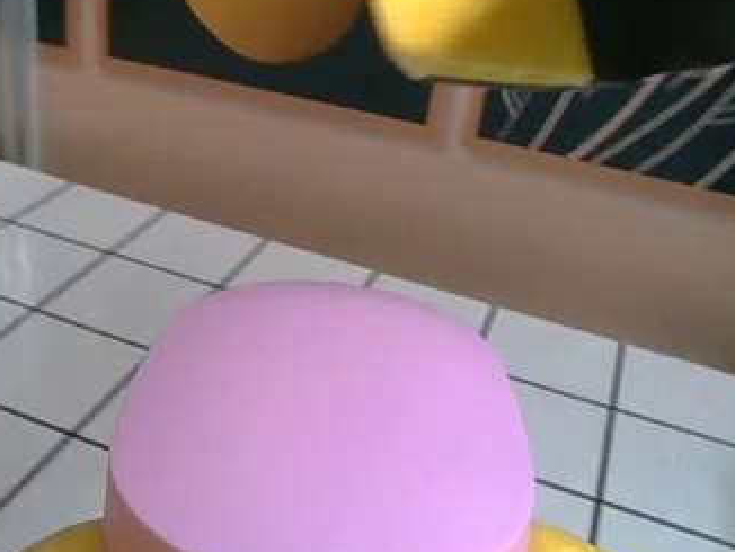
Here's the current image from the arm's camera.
(1) Judging by depth only, is point (80, 433) nearer to the viewer than point (490, 221)?
Solution: Yes
(2) distance camera point (542, 505)
Solution: 53.4 centimeters
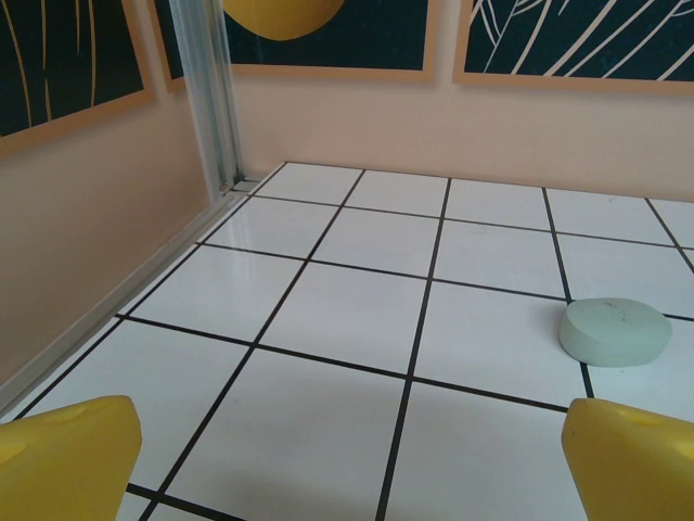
(3) Judging by depth only, is point (613, 127) nearer to the viewer than point (55, 483)?
Solution: No
(4) distance camera point (270, 36)
Solution: 46.1 centimeters
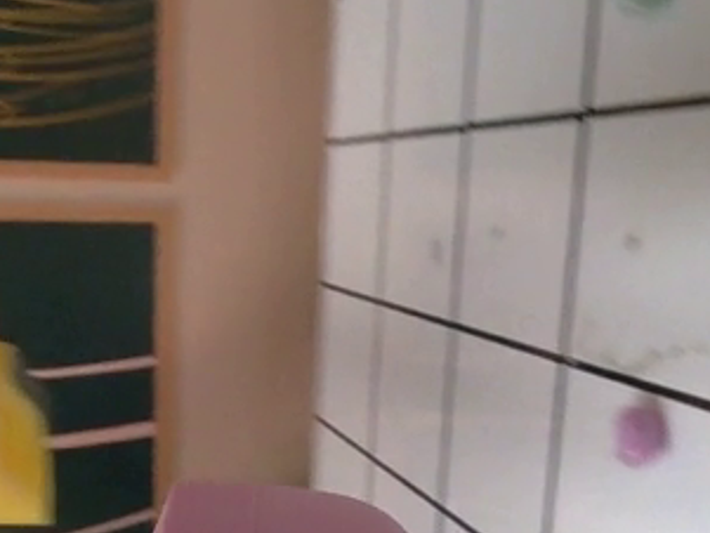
(5) Judging by depth only, is point (246, 229) nearer to the viewer than point (647, 496)?
Solution: No
(6) distance camera point (274, 109)
Solution: 72.5 centimeters
